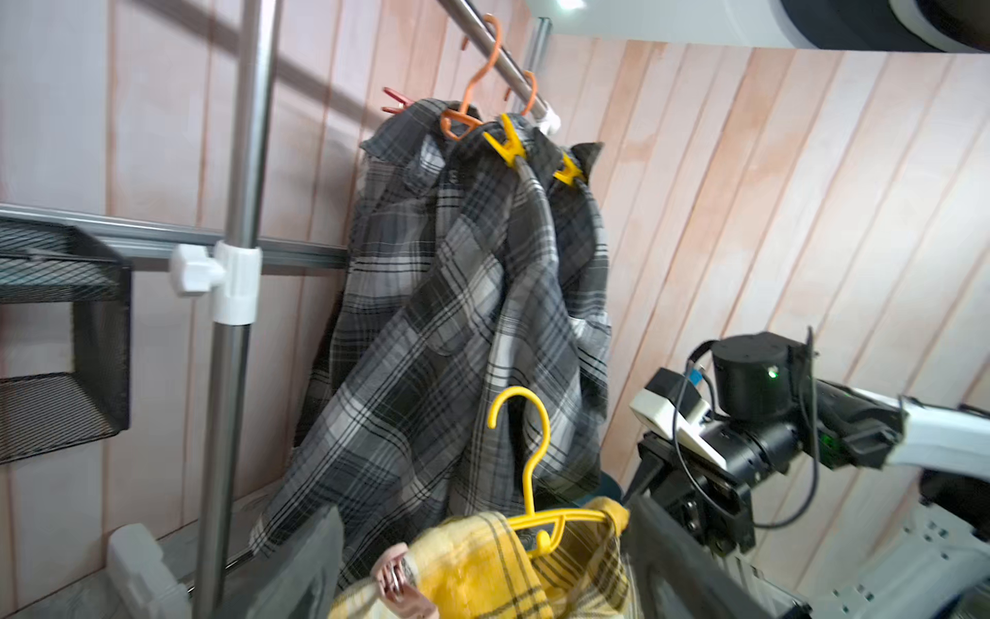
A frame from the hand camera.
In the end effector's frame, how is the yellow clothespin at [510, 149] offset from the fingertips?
Right 2.2 centimeters, up 7.3 centimeters, forward 27.8 centimeters.

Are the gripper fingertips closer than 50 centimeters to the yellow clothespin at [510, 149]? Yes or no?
Yes.

